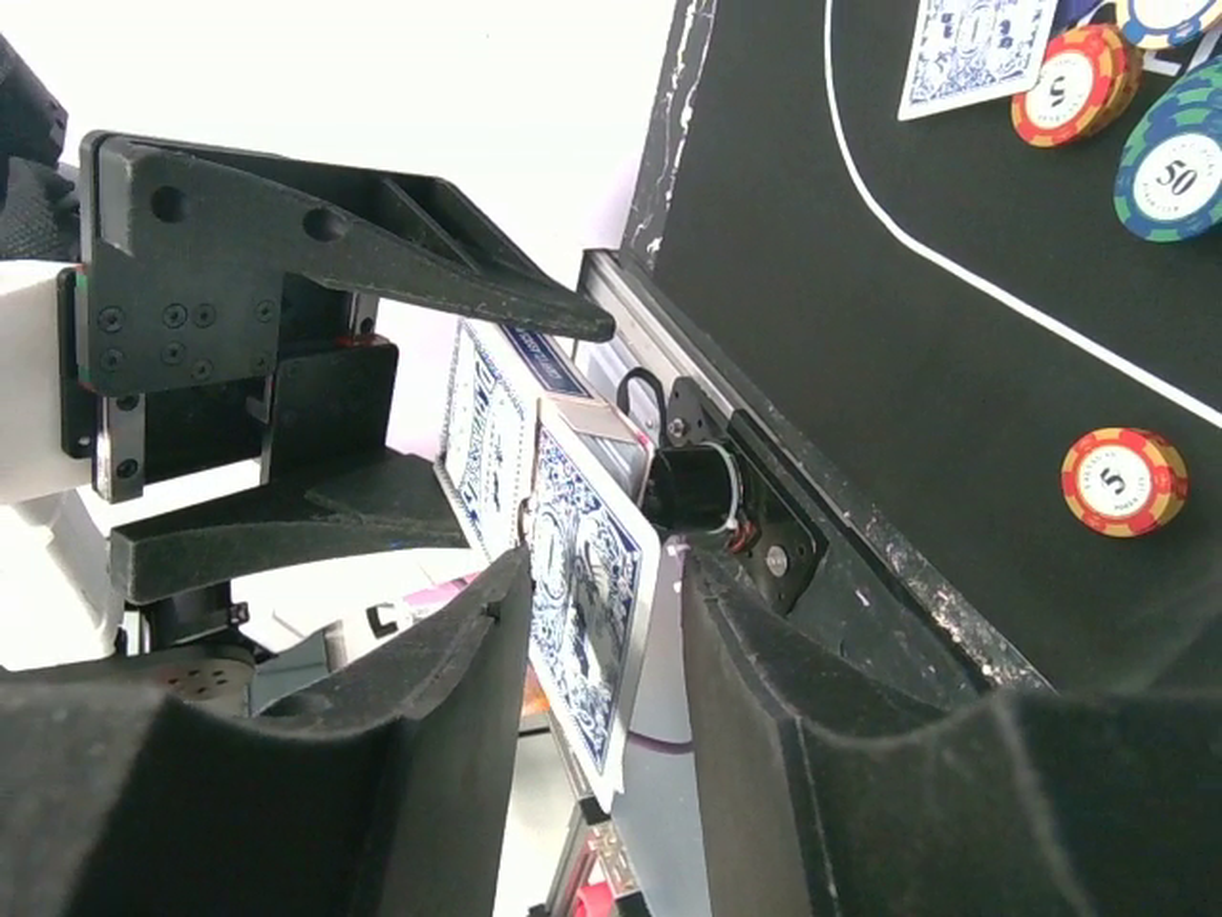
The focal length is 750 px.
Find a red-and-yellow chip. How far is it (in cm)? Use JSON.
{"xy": [1121, 472], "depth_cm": 27.3}
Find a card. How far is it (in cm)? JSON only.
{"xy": [978, 48], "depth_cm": 32.1}
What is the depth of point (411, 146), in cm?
61.1
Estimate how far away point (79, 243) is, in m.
0.212
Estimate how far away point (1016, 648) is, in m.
0.337
